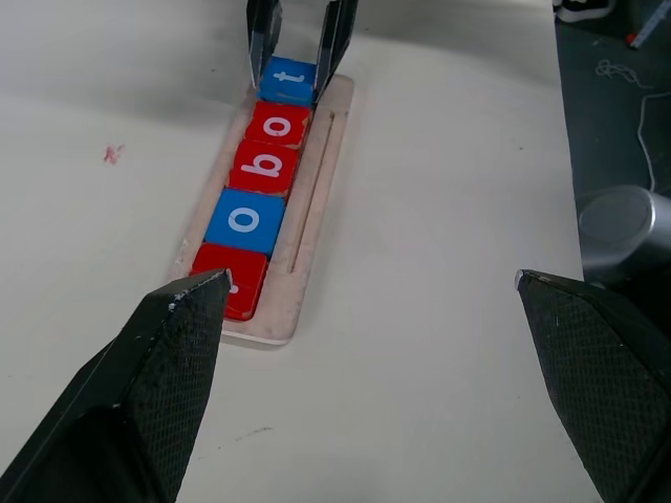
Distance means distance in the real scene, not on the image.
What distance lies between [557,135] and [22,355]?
0.298 metres

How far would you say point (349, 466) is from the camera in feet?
0.521

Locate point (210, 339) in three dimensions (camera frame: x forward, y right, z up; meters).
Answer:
(0.088, -0.027, -0.018)

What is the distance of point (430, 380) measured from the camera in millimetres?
177

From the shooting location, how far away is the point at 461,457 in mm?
165

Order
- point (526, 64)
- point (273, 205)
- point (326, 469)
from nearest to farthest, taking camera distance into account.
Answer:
point (326, 469) < point (273, 205) < point (526, 64)

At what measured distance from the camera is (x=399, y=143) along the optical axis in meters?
0.234

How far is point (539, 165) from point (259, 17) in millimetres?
176

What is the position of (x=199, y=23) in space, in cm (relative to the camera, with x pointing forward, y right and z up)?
(25.9, -8.6, 14.6)

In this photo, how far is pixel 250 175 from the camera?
0.203 metres

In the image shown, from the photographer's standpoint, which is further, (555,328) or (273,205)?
(273,205)

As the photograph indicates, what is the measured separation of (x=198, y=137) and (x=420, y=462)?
0.189 metres

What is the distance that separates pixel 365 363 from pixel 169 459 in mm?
117

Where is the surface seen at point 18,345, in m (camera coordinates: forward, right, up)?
(0.164, -0.128, -0.037)

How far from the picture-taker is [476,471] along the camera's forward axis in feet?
0.536

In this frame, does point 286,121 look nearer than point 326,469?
No

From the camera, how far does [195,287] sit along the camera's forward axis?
0.082 meters

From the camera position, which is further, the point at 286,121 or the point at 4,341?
the point at 286,121

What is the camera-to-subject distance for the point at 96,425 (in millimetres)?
56

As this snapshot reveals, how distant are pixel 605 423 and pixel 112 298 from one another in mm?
179

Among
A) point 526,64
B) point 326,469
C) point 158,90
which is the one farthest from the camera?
point 526,64

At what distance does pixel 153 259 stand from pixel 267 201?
0.058 metres

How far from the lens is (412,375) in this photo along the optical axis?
0.177 meters
